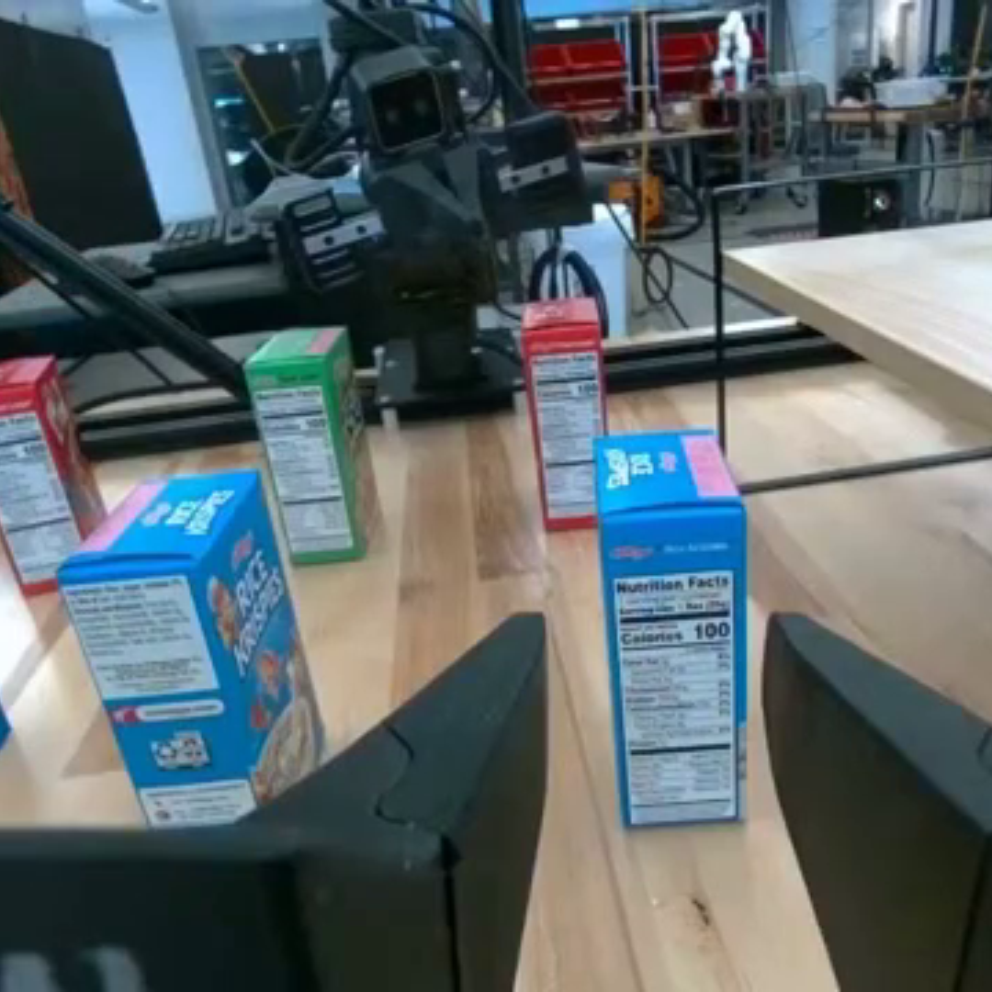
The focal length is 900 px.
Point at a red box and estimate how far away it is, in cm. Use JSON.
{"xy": [4, 403], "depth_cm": 48.2}
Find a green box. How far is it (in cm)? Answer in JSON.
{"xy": [298, 367], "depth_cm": 47.5}
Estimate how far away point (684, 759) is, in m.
0.303
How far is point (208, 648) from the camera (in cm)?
27.6
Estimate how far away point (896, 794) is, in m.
0.070
